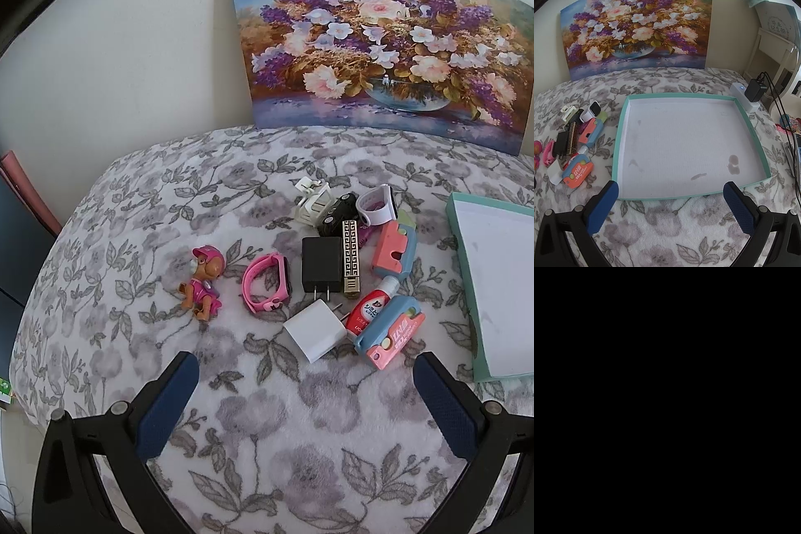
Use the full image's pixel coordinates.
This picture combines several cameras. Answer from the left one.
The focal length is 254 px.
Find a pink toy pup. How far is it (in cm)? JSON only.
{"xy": [203, 282], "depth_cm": 25.2}
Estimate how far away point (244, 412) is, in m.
0.207
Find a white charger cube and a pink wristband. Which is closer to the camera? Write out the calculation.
White charger cube: pixel (315, 336), depth ~ 21.2 cm
Pink wristband: pixel (267, 282), depth ~ 27.4 cm
Compare the depths: 21.2 < 27.4
Closer: white charger cube
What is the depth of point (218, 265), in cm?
26.1
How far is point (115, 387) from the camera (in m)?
0.224
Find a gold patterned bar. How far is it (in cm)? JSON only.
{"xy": [349, 262], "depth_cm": 24.9}
